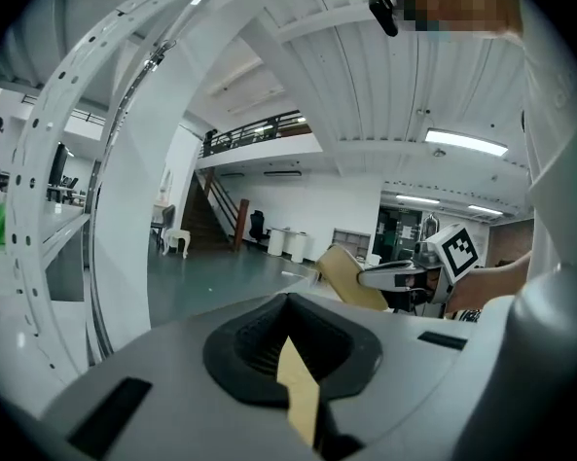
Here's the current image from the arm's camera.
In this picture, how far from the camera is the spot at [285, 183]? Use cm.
403.5 cm or so.
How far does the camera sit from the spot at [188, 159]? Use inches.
I'd estimate 81.5 in.
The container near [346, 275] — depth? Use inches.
Close to 10.3 in.
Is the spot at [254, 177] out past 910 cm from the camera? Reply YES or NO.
NO
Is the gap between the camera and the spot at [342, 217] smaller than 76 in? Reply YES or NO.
NO
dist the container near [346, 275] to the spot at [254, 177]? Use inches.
My estimate is 183.1 in.
